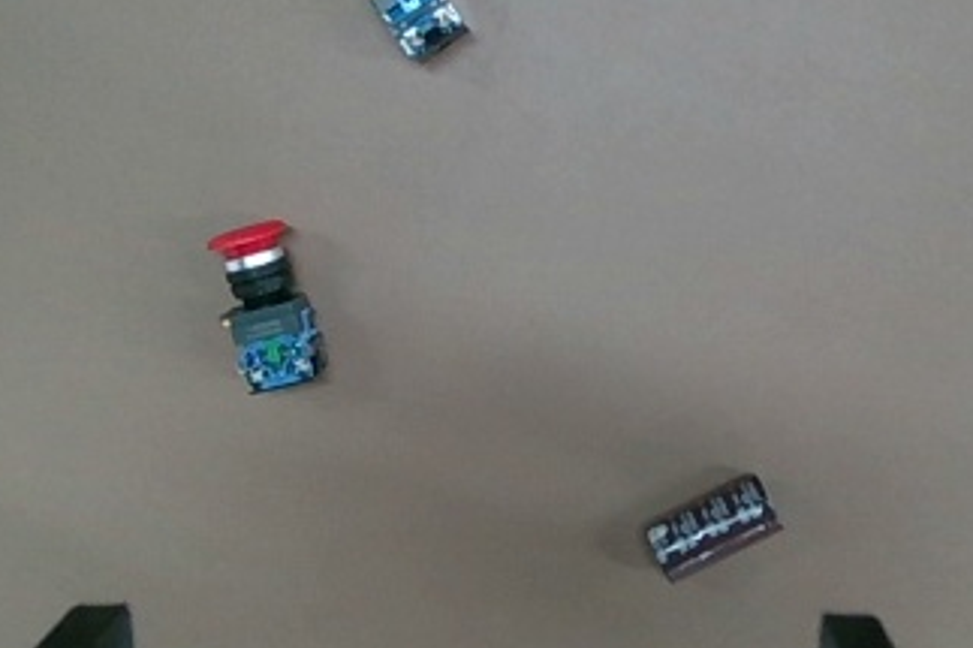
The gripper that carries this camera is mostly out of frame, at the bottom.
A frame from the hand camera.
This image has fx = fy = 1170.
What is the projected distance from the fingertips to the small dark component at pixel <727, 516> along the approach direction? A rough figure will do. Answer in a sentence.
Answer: Moving straight along its axis, the tool tip reaches the level of the small dark component at pixel <727, 516> after 38 cm.
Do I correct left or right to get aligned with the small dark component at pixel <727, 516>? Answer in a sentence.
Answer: Relative to the end effector, the small dark component at pixel <727, 516> falls on the right.
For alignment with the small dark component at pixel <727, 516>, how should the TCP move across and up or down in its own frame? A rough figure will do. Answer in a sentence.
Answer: Aligning the claw with the small dark component at pixel <727, 516> in the gripper frame takes 9 cm right and 13 cm down.
